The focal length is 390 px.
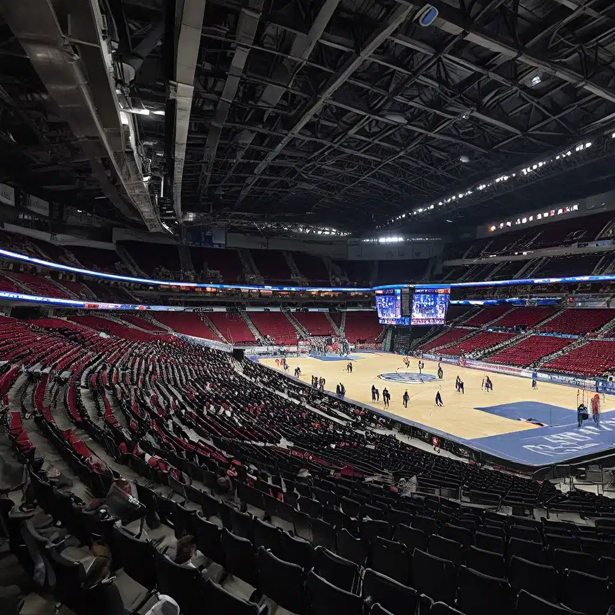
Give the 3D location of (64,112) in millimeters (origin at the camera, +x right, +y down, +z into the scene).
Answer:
(-6894, -5547, 11102)

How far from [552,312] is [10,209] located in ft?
185

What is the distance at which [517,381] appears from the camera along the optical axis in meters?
34.2

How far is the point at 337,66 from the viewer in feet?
55.0

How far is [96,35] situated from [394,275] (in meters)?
66.6

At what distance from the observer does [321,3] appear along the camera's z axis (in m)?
13.7

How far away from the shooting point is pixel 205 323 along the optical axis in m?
58.2

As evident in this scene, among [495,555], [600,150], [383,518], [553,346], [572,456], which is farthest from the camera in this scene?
[553,346]

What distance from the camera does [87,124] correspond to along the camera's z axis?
11969mm

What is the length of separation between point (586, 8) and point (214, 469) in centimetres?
1981

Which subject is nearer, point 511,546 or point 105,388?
point 511,546

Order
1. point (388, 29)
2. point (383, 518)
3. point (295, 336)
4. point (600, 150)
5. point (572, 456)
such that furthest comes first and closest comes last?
point (295, 336), point (600, 150), point (572, 456), point (388, 29), point (383, 518)

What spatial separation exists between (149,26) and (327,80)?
7394 millimetres

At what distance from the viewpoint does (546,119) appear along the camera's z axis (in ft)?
78.7

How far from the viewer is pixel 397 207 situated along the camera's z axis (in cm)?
4775

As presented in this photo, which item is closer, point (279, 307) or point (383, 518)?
point (383, 518)

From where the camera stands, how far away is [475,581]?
156 inches

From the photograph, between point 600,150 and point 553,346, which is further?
point 553,346

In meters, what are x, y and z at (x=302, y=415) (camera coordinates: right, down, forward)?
(-0.26, 5.40, 19.58)

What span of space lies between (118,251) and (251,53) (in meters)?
46.4

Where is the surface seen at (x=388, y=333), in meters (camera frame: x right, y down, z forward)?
(13.03, 4.12, 63.09)

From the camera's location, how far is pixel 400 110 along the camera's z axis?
2347 cm

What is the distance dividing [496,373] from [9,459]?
4008 cm
